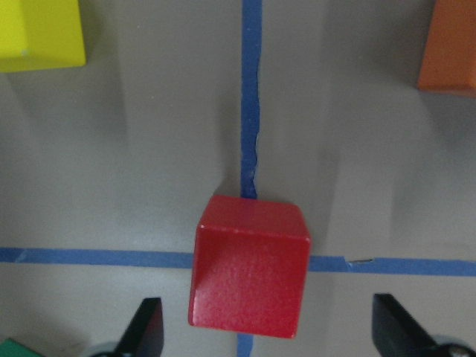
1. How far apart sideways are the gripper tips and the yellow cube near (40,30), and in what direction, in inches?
left by 3.8
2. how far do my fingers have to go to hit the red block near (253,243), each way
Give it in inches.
left by 0.2 / up by 1.3 / back by 0.4
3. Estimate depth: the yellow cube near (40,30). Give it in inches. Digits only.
5.7
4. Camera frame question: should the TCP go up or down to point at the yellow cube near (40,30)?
up
